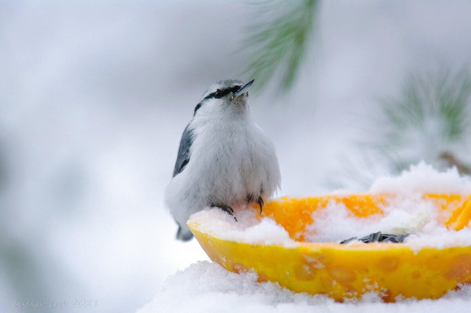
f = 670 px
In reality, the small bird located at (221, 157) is seven centimetres wide.
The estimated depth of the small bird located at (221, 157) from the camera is forty-six centimetres.
